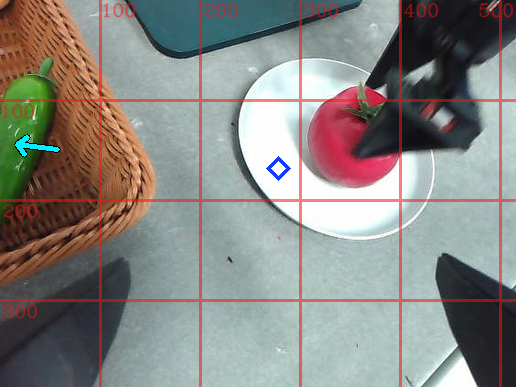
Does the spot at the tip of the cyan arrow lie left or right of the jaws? Left.
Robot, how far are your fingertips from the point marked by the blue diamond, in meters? Around 0.238 m.
